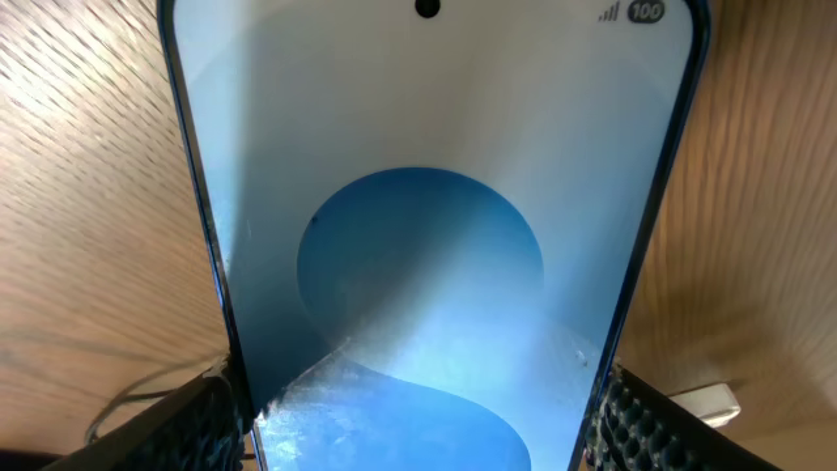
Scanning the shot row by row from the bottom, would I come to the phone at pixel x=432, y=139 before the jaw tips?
No.

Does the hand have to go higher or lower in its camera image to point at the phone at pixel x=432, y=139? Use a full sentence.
Going by the hand-eye camera, the hand must shift toward the phone up.

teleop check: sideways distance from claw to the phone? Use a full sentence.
Measured sideways from the fingers, the position of the phone is 0.1 inches right.

